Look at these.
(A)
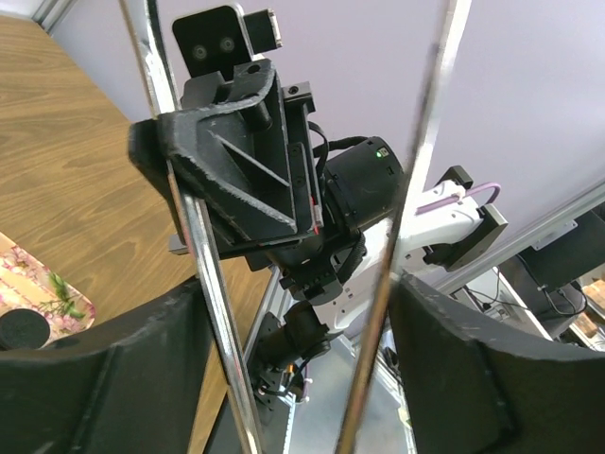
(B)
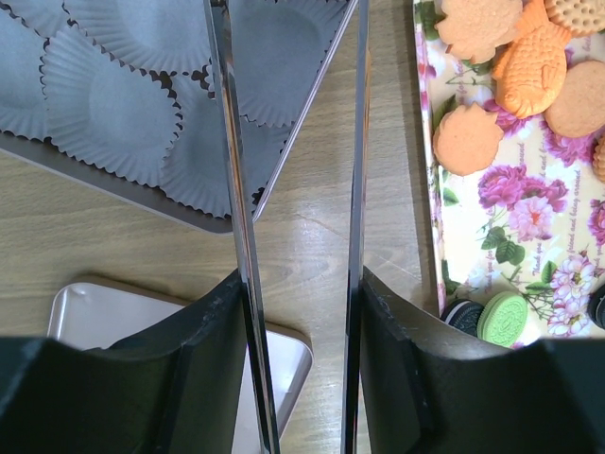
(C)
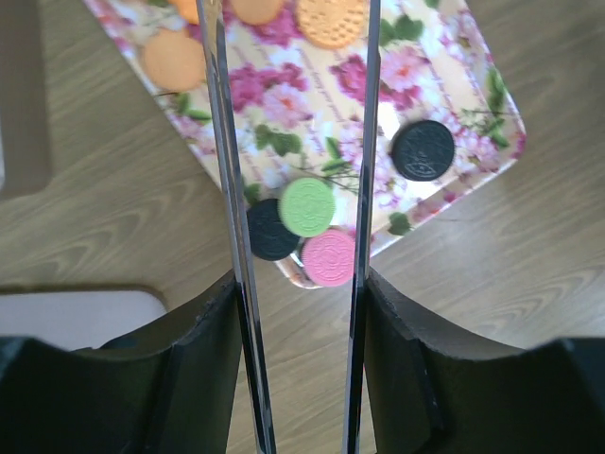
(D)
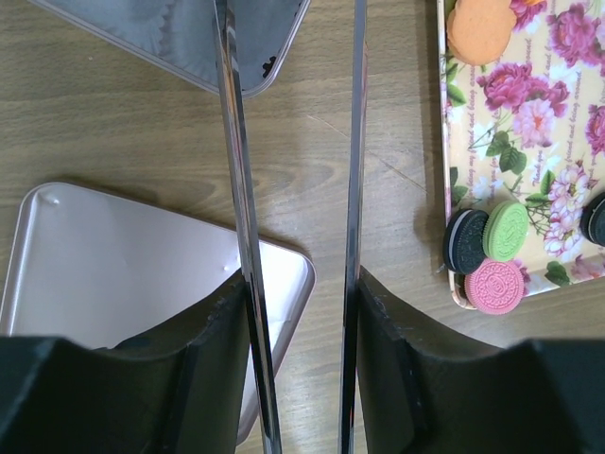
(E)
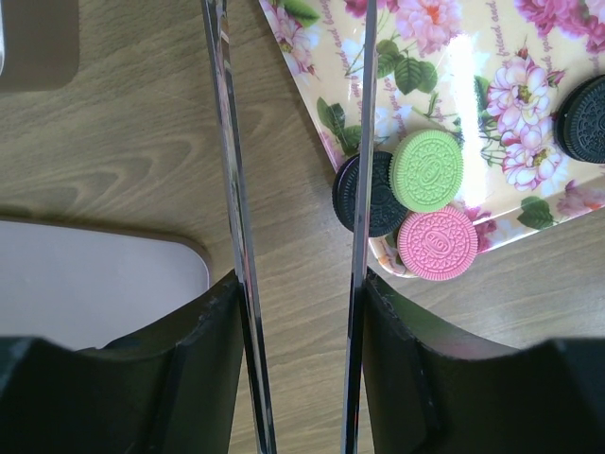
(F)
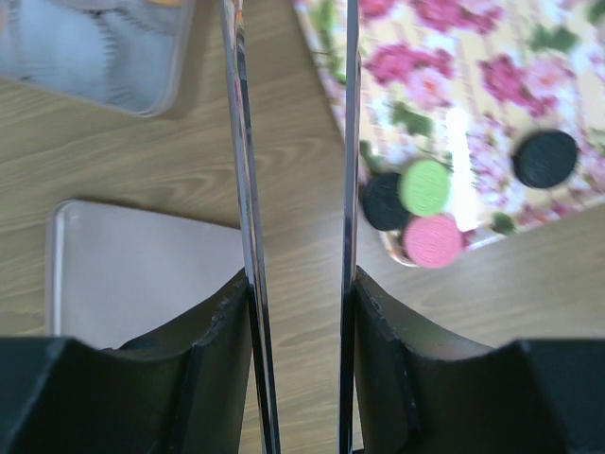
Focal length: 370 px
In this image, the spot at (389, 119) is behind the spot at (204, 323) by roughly 20.2 cm.
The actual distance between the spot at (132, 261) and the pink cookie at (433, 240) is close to 25.8 cm.
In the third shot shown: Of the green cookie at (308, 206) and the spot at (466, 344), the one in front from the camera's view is the spot at (466, 344).
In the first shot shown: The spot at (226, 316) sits 11.4 cm from the camera.
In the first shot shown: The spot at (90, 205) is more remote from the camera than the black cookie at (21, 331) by 19.5 cm.
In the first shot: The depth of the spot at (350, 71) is 76.0 cm.
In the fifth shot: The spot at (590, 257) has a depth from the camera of 23.8 cm.
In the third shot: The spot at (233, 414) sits 33.3 cm from the camera.
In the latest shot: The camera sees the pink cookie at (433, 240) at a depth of 29.7 cm.
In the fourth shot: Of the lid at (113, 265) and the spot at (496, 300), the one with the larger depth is the spot at (496, 300).
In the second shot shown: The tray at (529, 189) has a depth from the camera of 24.4 cm.
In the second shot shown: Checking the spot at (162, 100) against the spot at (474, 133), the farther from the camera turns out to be the spot at (474, 133).
